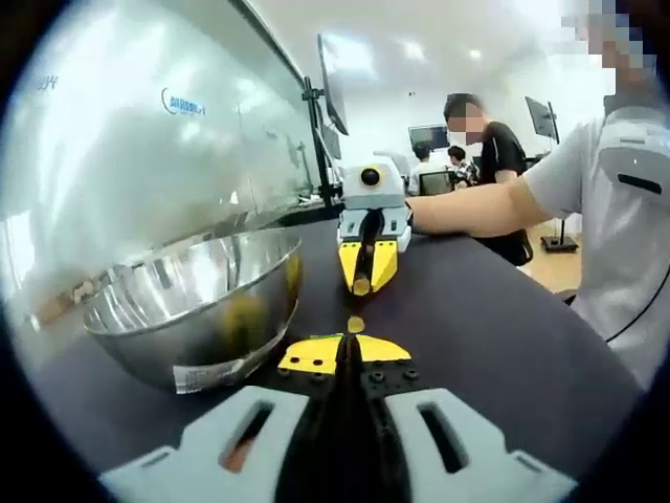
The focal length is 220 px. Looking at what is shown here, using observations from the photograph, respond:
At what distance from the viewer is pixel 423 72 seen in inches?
105.94

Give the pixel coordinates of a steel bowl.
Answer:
[199, 304]

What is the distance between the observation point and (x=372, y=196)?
27.8cm

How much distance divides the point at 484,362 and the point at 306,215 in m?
1.311

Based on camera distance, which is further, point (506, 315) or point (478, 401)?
point (506, 315)

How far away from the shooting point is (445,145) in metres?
2.914

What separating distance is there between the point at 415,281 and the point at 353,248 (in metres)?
0.094

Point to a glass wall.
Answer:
(157, 136)

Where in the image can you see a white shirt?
[628, 210]

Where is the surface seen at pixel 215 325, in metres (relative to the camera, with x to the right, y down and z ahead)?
(-0.058, 0.036, 0.085)

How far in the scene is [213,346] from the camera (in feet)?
0.279

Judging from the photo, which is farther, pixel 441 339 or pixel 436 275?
pixel 436 275

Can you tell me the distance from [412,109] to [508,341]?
13.215 feet

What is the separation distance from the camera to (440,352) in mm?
145

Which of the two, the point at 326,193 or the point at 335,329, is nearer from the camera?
the point at 335,329

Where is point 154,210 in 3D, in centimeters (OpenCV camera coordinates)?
(-54.7, -10.5, 47.1)

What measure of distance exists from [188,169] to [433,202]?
784mm

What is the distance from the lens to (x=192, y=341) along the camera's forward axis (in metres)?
0.077

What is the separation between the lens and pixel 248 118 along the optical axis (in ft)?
3.459

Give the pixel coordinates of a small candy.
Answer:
[356, 324]

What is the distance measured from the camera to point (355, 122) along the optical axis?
3.346 m
